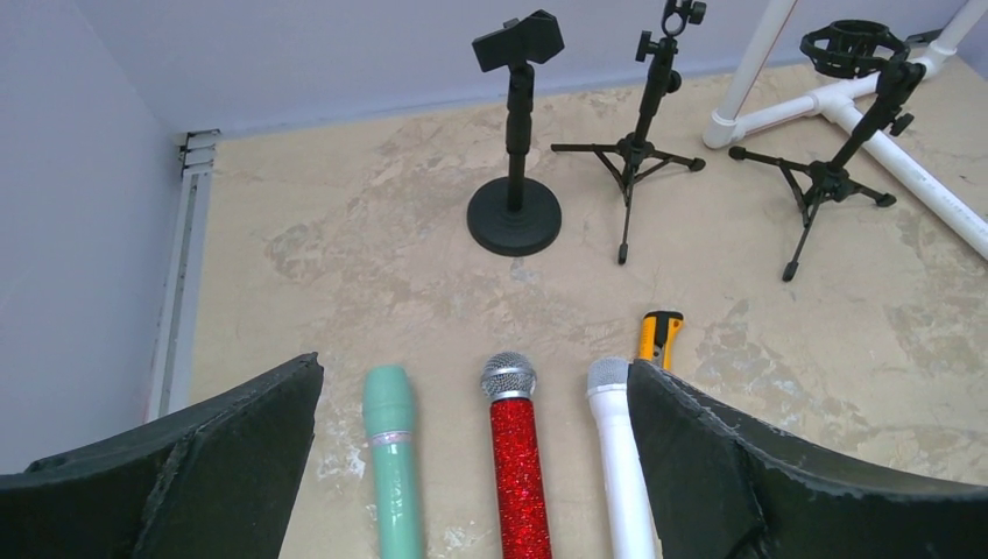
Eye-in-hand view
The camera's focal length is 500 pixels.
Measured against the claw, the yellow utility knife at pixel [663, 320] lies right.
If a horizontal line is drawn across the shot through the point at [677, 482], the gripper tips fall above it.
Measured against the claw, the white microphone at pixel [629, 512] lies right.
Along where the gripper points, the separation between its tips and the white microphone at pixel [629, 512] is 4.7 centimetres.
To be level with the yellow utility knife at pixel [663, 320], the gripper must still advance 22.5 centimetres.
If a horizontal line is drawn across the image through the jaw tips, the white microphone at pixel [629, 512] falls below it.
